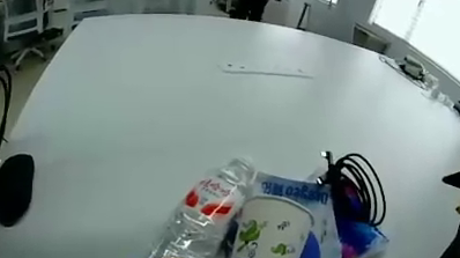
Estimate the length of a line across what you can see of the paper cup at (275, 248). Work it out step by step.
Physical size ≈ 5.5 cm
Edges: (237, 235), (298, 257)
Size in pixels = √((298 − 237)² + (257 − 235)²) = 65 px
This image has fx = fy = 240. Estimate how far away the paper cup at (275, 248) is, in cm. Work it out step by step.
Distance from the camera = focal length × physical size ÷ size in pixels = 240 × 5.5 ÷ 65 = 20.3 cm
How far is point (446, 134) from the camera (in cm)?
74.7
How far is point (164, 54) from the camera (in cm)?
54.7
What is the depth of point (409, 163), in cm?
48.0
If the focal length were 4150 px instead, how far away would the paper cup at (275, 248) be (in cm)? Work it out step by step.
Distance from the camera = focal length × physical size ÷ size in pixels = 4150 × 5.5 ÷ 65 = 351.2 cm
